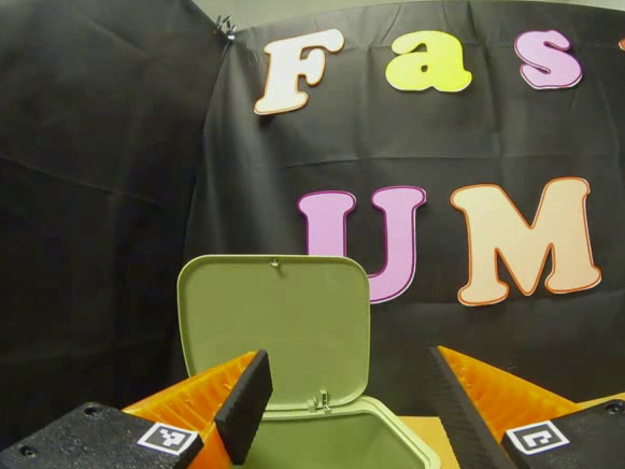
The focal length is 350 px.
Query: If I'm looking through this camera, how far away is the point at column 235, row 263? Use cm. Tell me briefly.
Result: Its depth is about 32.2 centimetres.
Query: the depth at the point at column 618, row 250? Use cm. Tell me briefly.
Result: Close to 54.1 centimetres.
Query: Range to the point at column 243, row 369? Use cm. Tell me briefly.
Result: Maybe 13.4 centimetres.
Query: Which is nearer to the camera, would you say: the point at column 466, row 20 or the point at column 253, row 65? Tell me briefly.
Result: The closer one is the point at column 466, row 20.
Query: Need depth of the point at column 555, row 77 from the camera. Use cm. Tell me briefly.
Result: About 61.6 centimetres from the camera.
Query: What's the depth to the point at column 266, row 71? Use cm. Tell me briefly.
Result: 91.2 centimetres, roughly.
